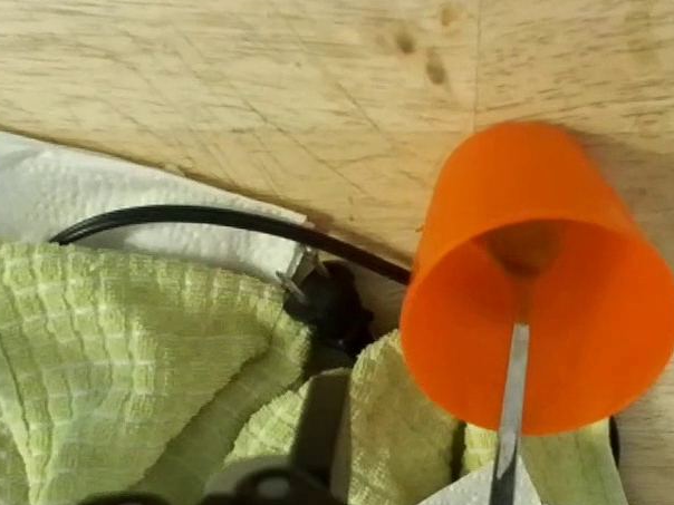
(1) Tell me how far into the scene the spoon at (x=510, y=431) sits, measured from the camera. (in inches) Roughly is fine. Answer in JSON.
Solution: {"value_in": 8}
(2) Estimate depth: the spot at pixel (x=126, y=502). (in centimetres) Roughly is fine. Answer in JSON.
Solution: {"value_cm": 11}
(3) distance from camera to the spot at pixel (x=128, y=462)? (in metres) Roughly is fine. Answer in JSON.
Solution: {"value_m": 0.28}
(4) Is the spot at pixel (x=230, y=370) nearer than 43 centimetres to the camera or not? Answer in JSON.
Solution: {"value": true}
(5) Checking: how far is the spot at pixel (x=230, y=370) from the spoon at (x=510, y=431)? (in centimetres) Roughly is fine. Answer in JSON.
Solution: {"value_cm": 12}
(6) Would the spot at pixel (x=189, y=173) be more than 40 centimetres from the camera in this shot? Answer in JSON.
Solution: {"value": false}
